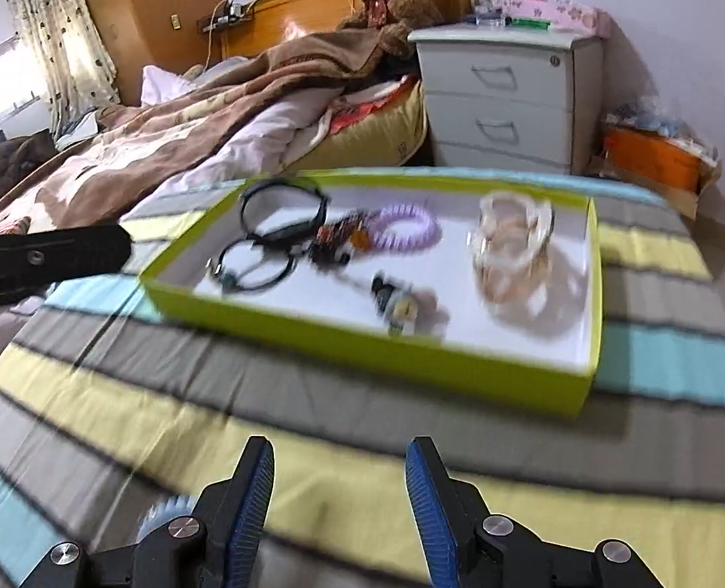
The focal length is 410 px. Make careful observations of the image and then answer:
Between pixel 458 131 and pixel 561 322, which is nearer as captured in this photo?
pixel 561 322

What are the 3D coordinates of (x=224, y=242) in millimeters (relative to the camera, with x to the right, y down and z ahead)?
(-111, -44, 321)

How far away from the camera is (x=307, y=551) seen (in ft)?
0.444

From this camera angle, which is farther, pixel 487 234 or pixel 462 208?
pixel 462 208

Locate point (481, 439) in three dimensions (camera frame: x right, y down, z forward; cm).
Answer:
(5.2, 6.1, 16.2)

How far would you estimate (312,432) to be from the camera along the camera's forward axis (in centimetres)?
17.9

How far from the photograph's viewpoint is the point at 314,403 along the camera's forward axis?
0.191m

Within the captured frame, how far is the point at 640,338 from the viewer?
18.4cm

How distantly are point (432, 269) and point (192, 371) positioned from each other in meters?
0.158

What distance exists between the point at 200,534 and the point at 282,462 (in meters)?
0.106

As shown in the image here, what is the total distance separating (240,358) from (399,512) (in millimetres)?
126

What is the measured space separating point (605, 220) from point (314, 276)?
22.1cm

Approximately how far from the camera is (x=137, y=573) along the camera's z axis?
0.053 m

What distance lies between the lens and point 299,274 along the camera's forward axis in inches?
10.62

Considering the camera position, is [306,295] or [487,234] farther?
[306,295]

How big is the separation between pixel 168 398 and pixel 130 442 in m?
0.034

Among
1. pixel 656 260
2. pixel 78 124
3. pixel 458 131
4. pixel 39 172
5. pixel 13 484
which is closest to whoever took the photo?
pixel 13 484

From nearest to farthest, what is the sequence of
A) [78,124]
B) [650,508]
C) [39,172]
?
[650,508] < [39,172] < [78,124]

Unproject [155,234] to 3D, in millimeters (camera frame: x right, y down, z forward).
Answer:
(-211, -67, 381)

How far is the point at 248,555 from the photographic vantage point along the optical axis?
0.074 meters

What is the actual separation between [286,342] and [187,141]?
2.925 feet

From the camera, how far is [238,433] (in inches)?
7.26

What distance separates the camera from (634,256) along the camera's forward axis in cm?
23.4
